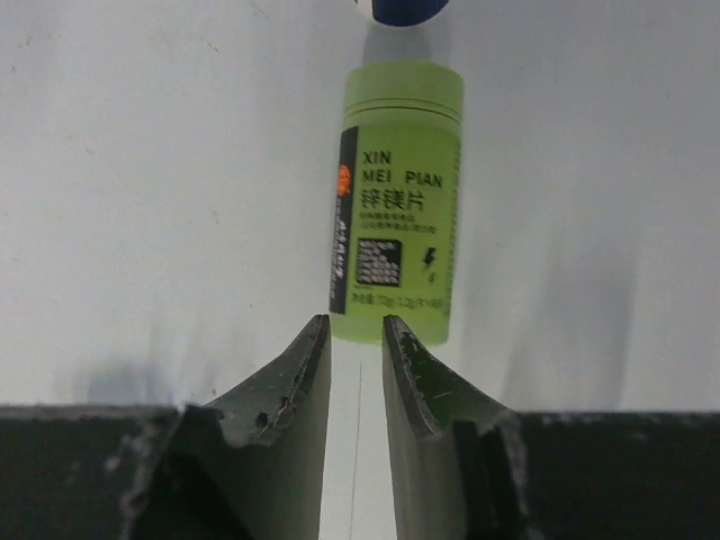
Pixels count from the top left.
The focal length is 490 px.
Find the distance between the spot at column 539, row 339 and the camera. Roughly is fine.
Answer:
I'd estimate 22 cm.
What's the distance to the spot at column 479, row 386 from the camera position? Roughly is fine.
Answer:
I'd say 22 cm.
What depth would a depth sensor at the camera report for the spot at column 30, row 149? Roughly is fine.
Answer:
I'd estimate 24 cm.
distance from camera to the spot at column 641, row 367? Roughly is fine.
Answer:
It's roughly 22 cm from the lens.
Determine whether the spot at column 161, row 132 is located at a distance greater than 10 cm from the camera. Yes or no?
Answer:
Yes.
